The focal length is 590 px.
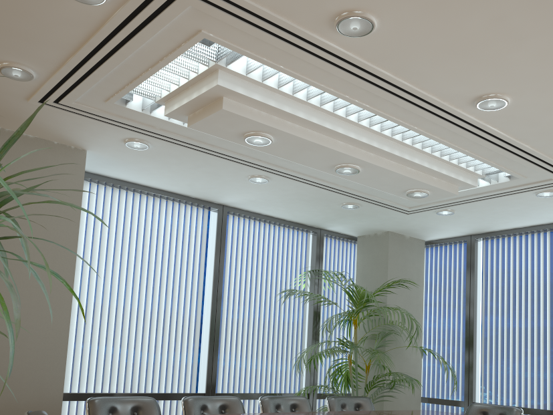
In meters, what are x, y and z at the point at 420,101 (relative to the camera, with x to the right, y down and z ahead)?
(0.99, -0.72, 4.15)

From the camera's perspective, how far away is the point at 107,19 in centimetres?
344

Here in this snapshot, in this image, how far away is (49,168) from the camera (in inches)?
211

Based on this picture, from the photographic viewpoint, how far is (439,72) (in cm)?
377

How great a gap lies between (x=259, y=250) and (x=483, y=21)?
190 inches

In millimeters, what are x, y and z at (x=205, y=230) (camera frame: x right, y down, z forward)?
(-854, 279, 7163)

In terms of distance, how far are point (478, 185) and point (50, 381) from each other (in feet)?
14.6

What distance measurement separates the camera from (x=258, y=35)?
3465 millimetres

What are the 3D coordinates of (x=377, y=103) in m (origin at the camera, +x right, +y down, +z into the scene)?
(0.71, -0.72, 4.24)

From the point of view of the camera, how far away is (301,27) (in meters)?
3.39

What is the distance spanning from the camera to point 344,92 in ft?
13.5

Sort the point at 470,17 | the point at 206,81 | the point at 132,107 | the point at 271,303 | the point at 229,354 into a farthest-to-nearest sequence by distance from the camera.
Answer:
the point at 271,303 → the point at 229,354 → the point at 132,107 → the point at 206,81 → the point at 470,17

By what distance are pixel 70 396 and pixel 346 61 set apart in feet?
13.8

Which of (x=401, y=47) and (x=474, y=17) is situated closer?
(x=474, y=17)

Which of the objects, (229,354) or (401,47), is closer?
(401,47)

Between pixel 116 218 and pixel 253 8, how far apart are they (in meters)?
3.85

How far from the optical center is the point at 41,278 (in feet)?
16.8

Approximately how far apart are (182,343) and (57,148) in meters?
2.62

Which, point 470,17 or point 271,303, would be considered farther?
point 271,303

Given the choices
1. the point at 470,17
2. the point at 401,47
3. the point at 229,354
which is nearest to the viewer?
the point at 470,17

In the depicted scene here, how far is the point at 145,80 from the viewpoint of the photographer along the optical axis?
4.11 meters

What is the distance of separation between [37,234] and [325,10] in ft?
10.8

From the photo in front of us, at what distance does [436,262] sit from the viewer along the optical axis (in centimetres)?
857
